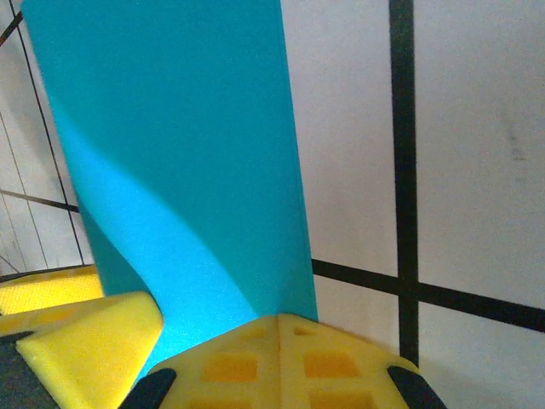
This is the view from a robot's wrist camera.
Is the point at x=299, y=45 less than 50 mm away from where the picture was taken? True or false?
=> false
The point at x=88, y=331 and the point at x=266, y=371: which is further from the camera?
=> the point at x=88, y=331
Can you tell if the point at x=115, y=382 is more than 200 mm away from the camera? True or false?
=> false
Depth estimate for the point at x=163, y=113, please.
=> 95 mm
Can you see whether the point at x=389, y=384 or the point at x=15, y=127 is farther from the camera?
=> the point at x=15, y=127
